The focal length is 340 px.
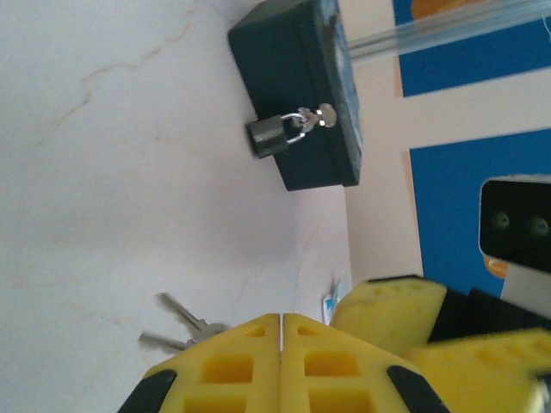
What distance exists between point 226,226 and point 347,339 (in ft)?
0.573

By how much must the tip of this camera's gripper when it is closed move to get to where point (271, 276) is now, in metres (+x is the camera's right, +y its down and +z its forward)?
(-0.005, 0.029, 0.210)

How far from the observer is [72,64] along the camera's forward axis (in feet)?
0.461

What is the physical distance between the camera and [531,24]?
24.81 inches

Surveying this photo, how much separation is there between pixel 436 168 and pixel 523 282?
1.805 ft

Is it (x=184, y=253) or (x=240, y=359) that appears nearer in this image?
(x=240, y=359)

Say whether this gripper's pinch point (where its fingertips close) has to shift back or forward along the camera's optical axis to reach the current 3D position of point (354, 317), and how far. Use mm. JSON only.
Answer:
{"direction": "forward", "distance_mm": 54}

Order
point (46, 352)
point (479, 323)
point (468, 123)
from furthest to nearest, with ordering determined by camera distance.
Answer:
point (468, 123) → point (479, 323) → point (46, 352)

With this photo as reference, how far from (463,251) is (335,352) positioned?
64.6 cm

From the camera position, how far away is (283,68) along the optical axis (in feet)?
0.900

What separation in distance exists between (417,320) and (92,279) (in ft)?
0.483

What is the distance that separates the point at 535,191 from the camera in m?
0.150

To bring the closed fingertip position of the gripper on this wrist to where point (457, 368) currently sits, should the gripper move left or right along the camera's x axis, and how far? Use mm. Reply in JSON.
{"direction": "right", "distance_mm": 53}

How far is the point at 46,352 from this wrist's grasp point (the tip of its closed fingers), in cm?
8.9

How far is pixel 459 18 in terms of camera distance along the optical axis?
2.140ft

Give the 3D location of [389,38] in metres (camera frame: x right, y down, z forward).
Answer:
(0.237, -0.350, 0.700)

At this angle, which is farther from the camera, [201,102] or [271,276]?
[271,276]

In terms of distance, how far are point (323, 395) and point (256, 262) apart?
22.3cm

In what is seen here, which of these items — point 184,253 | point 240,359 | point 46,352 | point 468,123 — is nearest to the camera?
point 240,359

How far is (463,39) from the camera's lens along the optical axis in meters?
0.671

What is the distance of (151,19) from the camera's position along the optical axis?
0.189 meters

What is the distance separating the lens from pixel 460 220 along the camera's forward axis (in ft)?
2.071

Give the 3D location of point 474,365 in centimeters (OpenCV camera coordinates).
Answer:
(6.1, 4.9, 10.2)

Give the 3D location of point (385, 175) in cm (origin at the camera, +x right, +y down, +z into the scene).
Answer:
(22.3, -6.1, 69.1)

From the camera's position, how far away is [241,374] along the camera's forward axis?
0.238 feet

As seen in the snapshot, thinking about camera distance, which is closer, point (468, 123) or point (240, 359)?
point (240, 359)

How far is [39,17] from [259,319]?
0.141 metres
